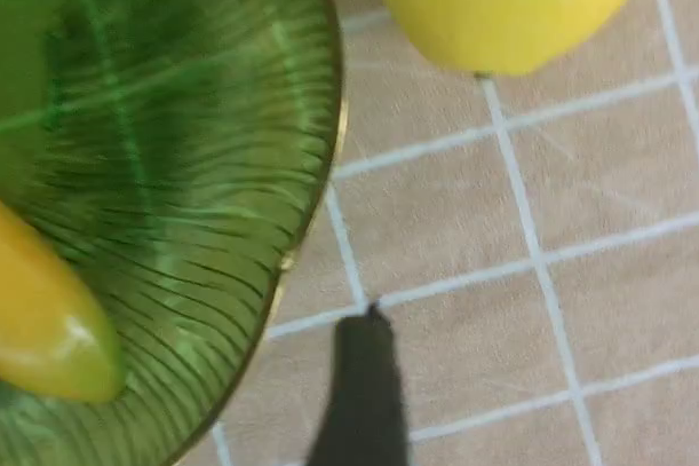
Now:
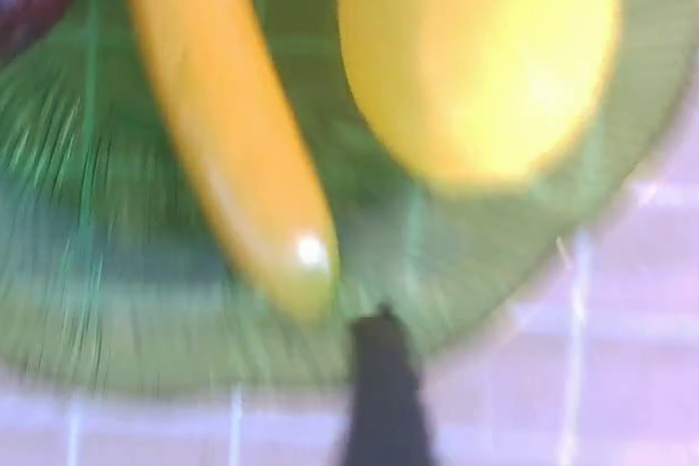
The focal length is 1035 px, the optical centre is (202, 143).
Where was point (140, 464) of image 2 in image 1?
out of view
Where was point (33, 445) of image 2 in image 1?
out of view
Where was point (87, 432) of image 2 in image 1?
out of view
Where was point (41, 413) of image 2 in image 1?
out of view
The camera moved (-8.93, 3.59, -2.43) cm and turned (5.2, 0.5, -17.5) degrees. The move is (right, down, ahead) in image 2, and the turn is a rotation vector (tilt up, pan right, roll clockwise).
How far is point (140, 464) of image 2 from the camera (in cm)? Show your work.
Same point in image 1: out of view, so can't triangulate
Depth ≈ 32.2 cm
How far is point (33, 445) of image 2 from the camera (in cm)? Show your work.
Same point in image 1: out of view, so can't triangulate
Depth ≈ 32.4 cm
